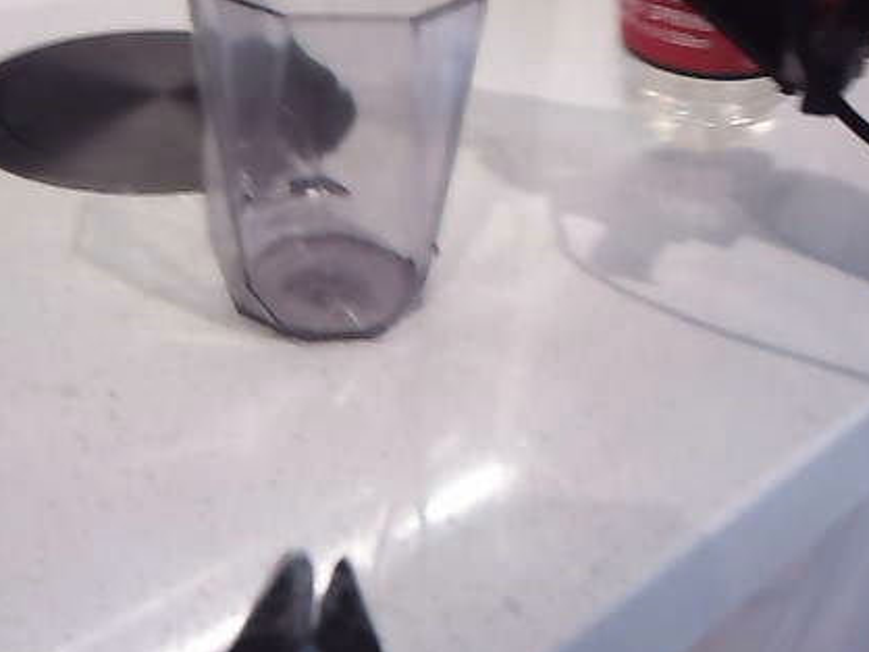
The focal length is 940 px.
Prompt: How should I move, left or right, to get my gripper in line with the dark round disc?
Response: Left.

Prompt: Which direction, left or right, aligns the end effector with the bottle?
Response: Right.

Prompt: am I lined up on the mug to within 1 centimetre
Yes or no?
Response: No.

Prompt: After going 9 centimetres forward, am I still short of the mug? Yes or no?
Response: Yes.

